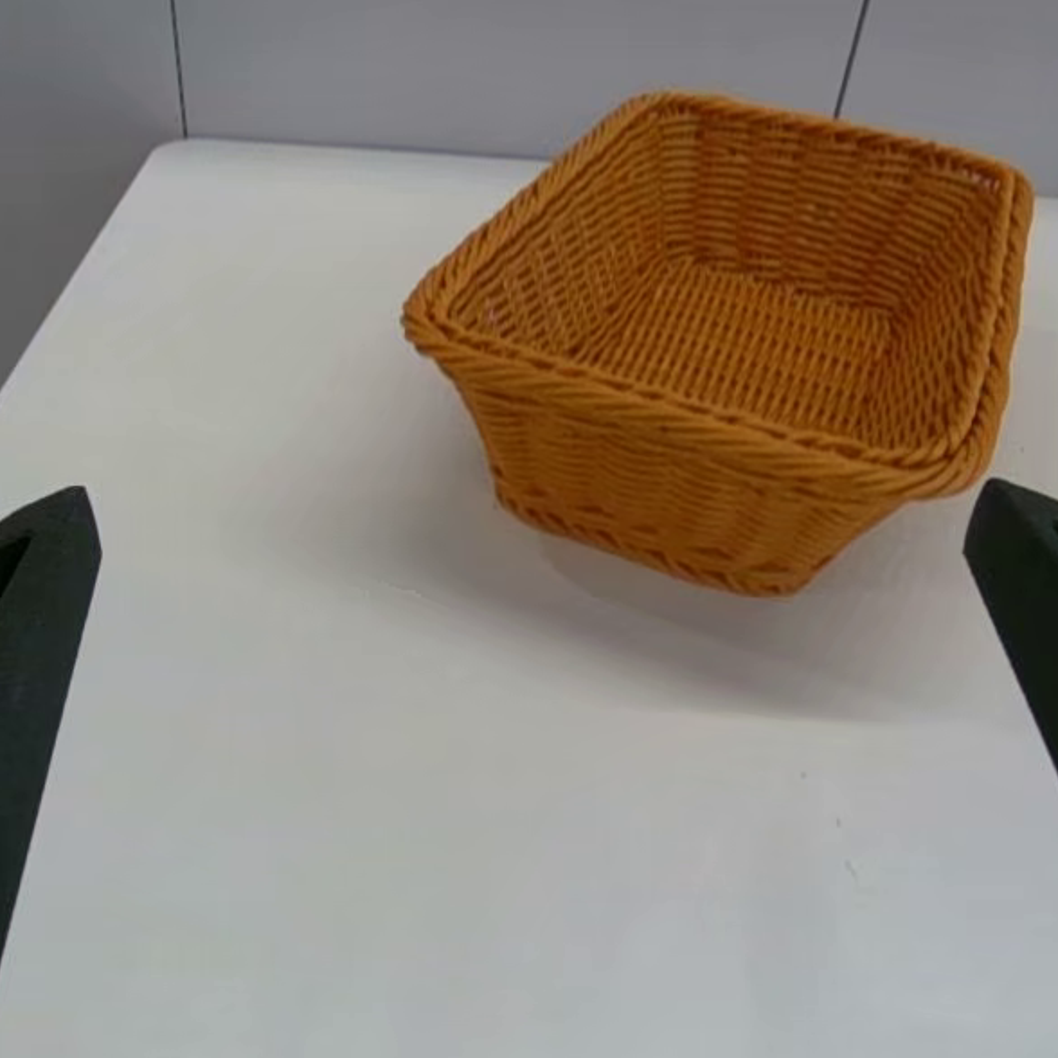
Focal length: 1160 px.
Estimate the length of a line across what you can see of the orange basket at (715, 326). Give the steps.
Real span ≈ 20.1 cm
Opposite edges: (429, 272), (1002, 407)
Span in the image = √((1002 − 429)² + (407 − 272)²) = 589 px
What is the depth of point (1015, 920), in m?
0.333
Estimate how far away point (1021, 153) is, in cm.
73.4
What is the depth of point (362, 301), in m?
0.579
